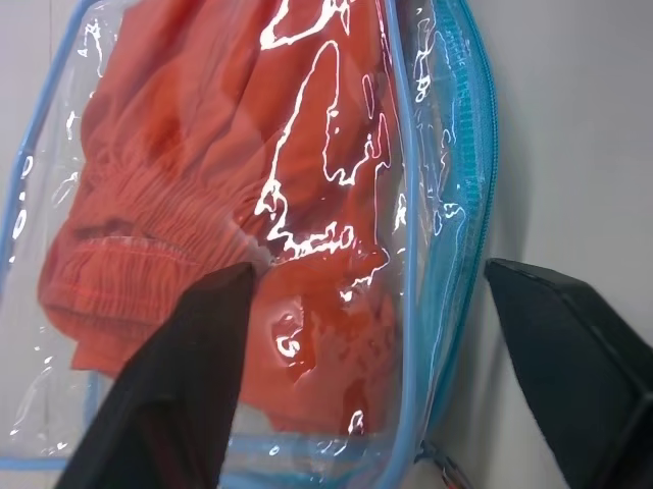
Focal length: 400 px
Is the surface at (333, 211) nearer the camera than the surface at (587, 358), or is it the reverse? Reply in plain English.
Between the surface at (587, 358) and the surface at (333, 211), the nearer to the camera turns out to be the surface at (587, 358).
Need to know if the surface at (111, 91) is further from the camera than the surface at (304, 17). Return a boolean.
True
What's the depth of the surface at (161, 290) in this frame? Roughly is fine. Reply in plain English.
From the lens, the surface at (161, 290) is about 14 centimetres away.
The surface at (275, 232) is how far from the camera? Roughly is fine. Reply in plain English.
The surface at (275, 232) lies at roughly 13 centimetres from the camera.
